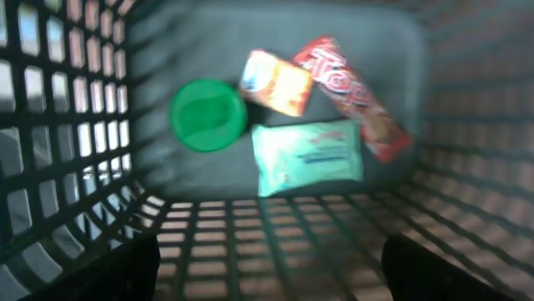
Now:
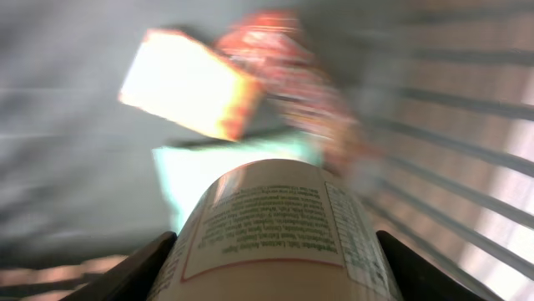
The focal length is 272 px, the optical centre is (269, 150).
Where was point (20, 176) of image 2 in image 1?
[173, 141]
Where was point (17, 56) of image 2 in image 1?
[184, 69]
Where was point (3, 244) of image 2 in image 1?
[158, 184]
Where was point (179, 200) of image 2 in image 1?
[265, 162]
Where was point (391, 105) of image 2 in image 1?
[430, 100]
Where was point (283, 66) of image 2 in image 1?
[337, 70]
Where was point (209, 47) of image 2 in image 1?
[287, 61]
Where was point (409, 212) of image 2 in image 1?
[454, 182]
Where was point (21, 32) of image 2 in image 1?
[188, 57]
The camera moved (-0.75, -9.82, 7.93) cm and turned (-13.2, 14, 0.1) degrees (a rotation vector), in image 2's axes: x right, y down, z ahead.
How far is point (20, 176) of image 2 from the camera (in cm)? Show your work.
Match in image 1: (173, 141)
Lens distortion: small
With the camera's turn undone = (173, 141) rotated by (13.2, -14, -0.1) degrees = (83, 71)
Parallax in y = 71 - 176 = -105 px
Pixels from centre = 71 - 150 = -79 px
Depth = (focal length * move down - pixels from centre * move ahead) / parallax = (272 * (-9.82) - (-79) * 7.93) / (-105) = (-2671.04 - (-626.47)) / (-105) = -2044.57 / (-105) = 19.5 cm
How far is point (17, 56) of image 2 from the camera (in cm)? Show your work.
Match in image 1: (184, 69)
Lens distortion: small
With the camera's turn undone = (184, 69) rotated by (13.2, -14, -0.1) degrees = (87, -22)
Parallax in y = -22 - 56 = -78 px
Pixels from centre = -22 - 150 = -172 px
Depth = (focal length * move down - pixels from centre * move ahead) / parallax = (272 * (-9.82) - (-172) * 7.93) / (-78) = (-2671.04 - (-1363.96)) / (-78) = -1307.08 / (-78) = 16.8 cm
